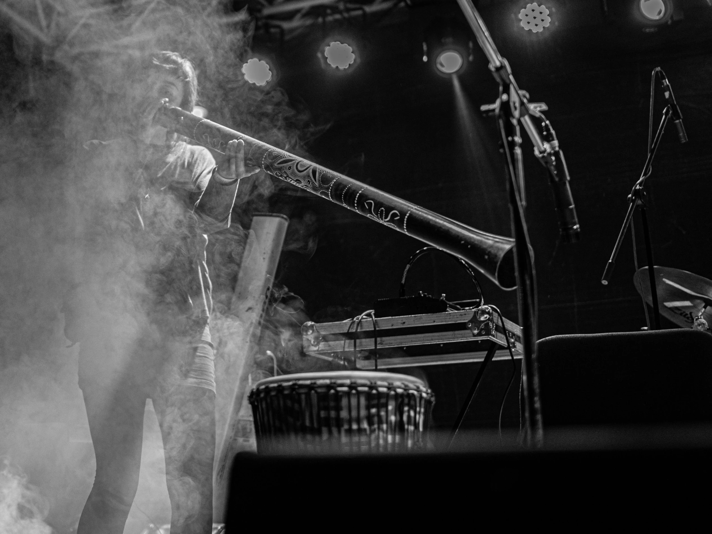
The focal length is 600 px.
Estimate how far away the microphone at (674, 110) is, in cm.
314.1
